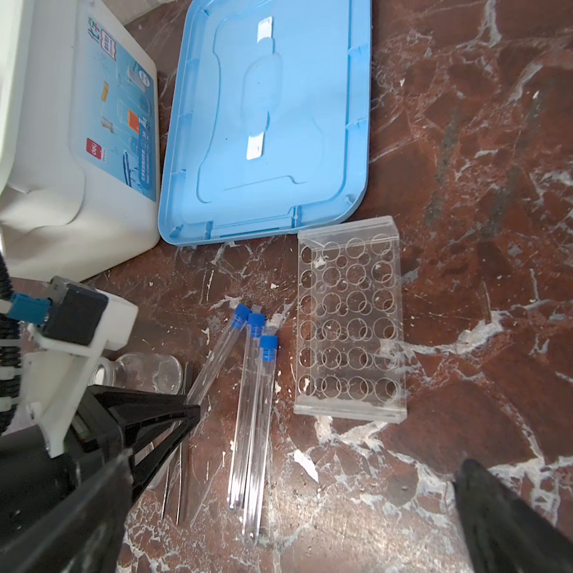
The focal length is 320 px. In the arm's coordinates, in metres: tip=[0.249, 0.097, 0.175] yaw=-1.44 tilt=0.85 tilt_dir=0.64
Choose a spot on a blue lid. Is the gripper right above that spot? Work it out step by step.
Blue lid: at (273, 72)
Where the gripper would land: (388, 416)
Offset right in the image ~ -0.099 m
Offset up in the image ~ 0.326 m
Image right, in the arm's axes = (cos(yaw), sin(yaw)) = (cos(-1.44), sin(-1.44)) = (0.130, -0.991)
Image up, in the arm's axes = (-sin(yaw), cos(yaw)) = (0.991, 0.130)
Move = offset right * image right + offset up * image up = -0.099 * (0.130, -0.991) + 0.326 * (0.991, 0.130) = (0.310, 0.140) m
Goal = tip + move = (0.249, 0.097) + (0.310, 0.140) = (0.559, 0.237) m
Length of the move = sqrt(0.310**2 + 0.140**2) = 0.340 m
Lined up (within 0.02 m)? 0.340 >= 0.02, so no
